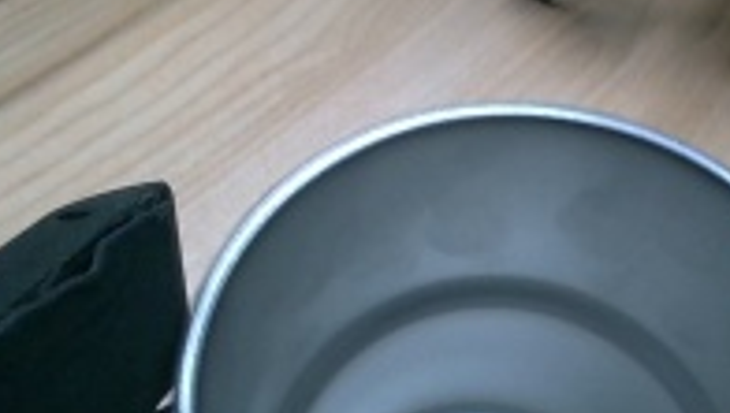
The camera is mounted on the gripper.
camera to the surface at (620, 180) distance pls
Report lengths in centimetres. No need to be exact. Don't use digits.
Eleven centimetres
camera to the surface at (314, 288) distance pls
Report lengths in centimetres. No need to be exact. Don't use digits.
Twelve centimetres
camera to the surface at (366, 333) distance pls
Report lengths in centimetres. No need to be exact. Don't use digits.
Thirteen centimetres
